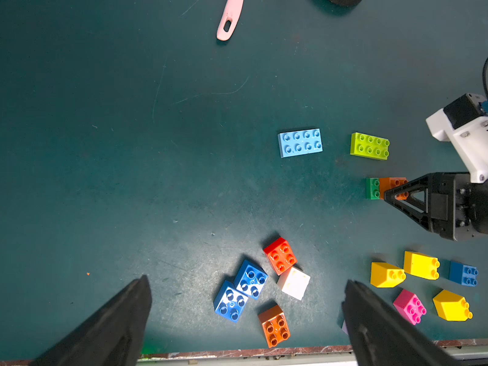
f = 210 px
Tell me which way the pink brick @ column 408, row 305 should move sideways to be centred in the frame.
(A) right
(B) left
Answer: B
Can you tell me which way the gripper should slide sideways to line up with the green brick @ column 367, row 146?
(A) right
(B) left
Answer: A
Would the orange brick @ column 274, row 323 require a move to the left to line up with the stationary gripper?
(A) No
(B) Yes
Answer: B
What is the camera-frame offset (left/right, up/down, forward/back) of the light-blue brick @ column 298, row 142 relative to the pink brick @ column 408, row 305?
(A) right by 0.175 m; down by 0.230 m; back by 0.027 m
(B) left by 0.175 m; up by 0.230 m; back by 0.027 m
(C) left by 0.175 m; down by 0.230 m; back by 0.027 m
(D) right by 0.175 m; up by 0.230 m; back by 0.027 m
Answer: B
Toward the orange brick @ column 274, row 323 in the image: is the green brick @ column 367, row 146 moved up or down?
(A) down
(B) up
Answer: A
